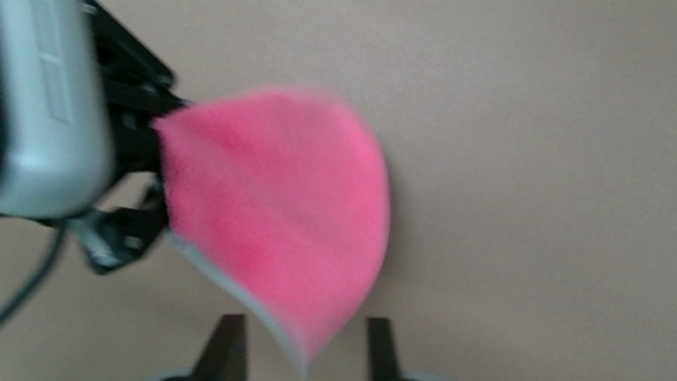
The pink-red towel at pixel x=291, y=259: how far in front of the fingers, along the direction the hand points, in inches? Roughly 6.0 inches.
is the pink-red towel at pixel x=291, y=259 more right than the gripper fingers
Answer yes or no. no
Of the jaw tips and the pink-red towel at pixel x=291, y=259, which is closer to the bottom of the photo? The jaw tips.
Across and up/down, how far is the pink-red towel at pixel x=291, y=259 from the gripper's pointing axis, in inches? 0.7 inches to the left, 0.9 inches down.
